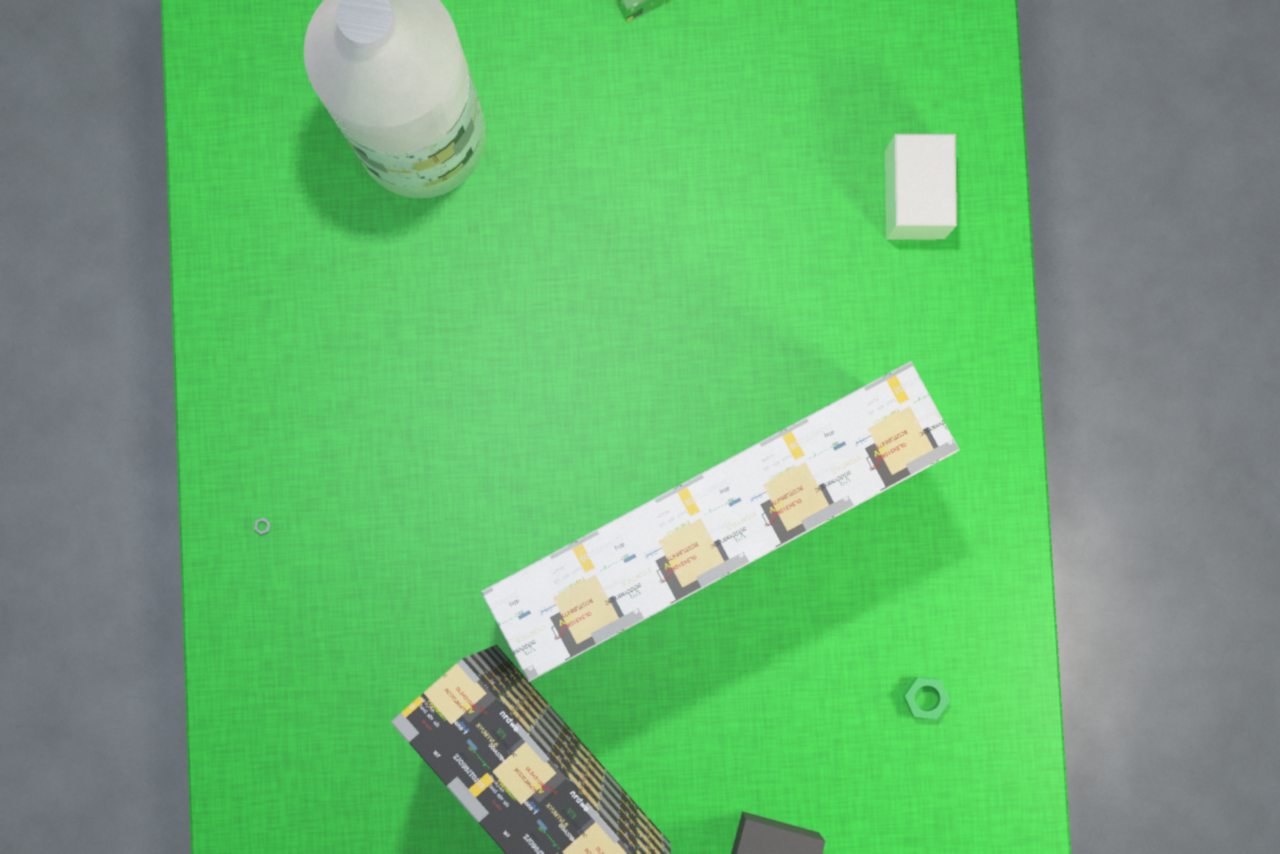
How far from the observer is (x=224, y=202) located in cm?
149.3

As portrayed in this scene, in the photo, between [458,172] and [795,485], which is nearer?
[795,485]

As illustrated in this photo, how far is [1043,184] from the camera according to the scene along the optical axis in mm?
2359

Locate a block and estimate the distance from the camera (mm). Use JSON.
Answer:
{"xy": [920, 186], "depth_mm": 1434}

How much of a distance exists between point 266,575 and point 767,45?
48.8 centimetres

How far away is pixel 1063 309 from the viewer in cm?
234.9

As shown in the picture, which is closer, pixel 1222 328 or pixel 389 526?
pixel 389 526

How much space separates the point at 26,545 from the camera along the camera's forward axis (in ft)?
7.65

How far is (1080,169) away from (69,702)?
3.937 feet

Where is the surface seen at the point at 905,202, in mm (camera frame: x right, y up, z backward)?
(171, 144, -1433)

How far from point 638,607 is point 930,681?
0.890 feet

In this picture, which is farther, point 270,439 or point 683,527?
point 270,439

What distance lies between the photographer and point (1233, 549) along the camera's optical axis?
2.33 m

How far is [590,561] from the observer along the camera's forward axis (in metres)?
1.28

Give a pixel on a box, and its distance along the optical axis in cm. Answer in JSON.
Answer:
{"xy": [719, 521], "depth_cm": 127.9}

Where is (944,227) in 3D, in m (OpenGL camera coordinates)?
(0.197, 0.129, -1.442)

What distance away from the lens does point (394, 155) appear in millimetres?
1344

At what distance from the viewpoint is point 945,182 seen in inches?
56.45

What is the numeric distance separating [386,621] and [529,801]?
0.33m
